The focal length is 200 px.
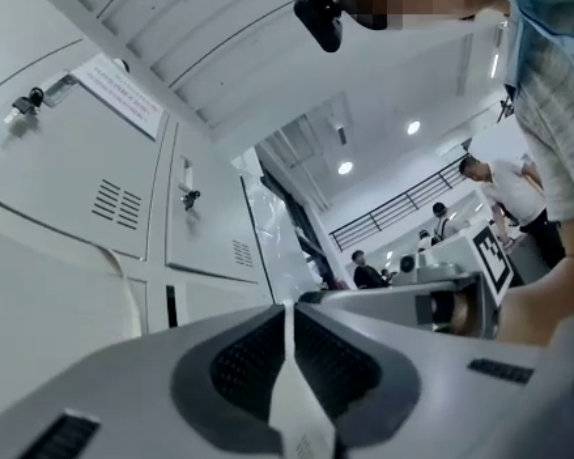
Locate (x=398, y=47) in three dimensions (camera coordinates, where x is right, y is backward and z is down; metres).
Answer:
(0.888, -1.049, -1.425)

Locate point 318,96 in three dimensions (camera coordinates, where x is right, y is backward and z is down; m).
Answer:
(0.246, -1.327, -1.044)

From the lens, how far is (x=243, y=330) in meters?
0.080

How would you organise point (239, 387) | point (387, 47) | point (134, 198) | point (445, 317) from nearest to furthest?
point (239, 387) < point (445, 317) < point (134, 198) < point (387, 47)

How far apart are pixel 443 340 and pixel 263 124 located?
5.373ft

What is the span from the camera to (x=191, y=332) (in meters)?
0.072

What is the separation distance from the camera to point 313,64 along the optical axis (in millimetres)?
1114

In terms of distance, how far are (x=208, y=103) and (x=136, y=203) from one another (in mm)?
1280

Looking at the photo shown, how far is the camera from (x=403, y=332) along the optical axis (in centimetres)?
6.9

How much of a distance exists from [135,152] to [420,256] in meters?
0.447

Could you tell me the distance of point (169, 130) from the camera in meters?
0.391

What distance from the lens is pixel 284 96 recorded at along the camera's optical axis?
50.13 inches

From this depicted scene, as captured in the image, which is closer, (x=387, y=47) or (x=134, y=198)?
(x=134, y=198)

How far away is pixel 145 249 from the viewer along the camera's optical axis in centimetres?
23.8

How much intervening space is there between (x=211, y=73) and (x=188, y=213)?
1.206 m

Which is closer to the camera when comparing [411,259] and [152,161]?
[411,259]

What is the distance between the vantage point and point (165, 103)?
102.6 centimetres

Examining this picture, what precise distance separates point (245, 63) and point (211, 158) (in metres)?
0.992

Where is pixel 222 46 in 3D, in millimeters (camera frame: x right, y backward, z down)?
(-399, -873, -1103)

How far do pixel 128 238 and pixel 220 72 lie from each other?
4.323ft

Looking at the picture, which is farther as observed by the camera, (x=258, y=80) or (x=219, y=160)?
(x=258, y=80)

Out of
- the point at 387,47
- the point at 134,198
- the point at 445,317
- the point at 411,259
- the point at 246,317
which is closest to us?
the point at 246,317

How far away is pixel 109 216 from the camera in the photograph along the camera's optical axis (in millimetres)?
203
